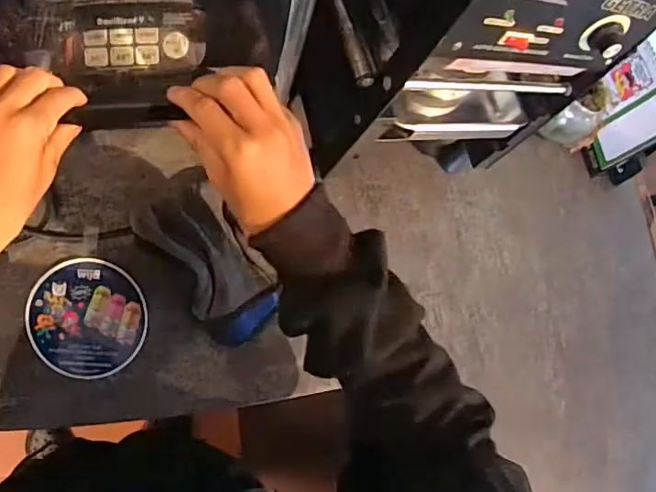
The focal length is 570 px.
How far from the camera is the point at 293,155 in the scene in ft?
1.202

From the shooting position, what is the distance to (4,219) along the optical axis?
0.290m

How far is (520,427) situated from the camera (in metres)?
0.652

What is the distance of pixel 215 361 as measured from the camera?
1.761 ft

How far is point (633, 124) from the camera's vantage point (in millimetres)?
766

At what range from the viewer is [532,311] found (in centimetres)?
70.2

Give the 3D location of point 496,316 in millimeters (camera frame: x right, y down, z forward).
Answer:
(217, 87, 682)

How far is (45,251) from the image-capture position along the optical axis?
506mm

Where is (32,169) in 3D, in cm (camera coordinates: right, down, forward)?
(-17.1, -4.5, 29.4)

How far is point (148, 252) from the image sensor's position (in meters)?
0.526

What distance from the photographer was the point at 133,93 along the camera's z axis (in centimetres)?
37.7
